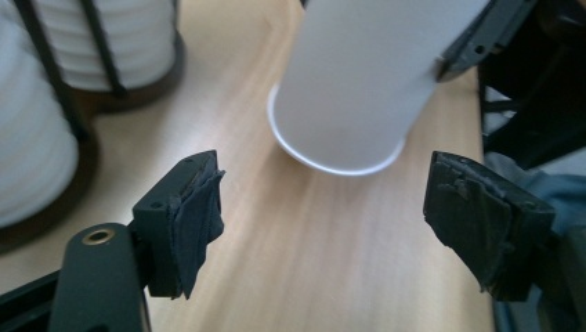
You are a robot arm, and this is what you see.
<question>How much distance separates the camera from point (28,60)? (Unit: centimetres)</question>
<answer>11.7 centimetres.</answer>
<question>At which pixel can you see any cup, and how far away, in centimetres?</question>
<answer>(360,83), 12.5 centimetres</answer>
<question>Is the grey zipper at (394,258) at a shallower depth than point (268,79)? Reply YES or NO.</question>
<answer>I don't see the grey zipper anywhere in the frame.</answer>
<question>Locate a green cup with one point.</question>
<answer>I can't tell, because I don't see any green cup.</answer>
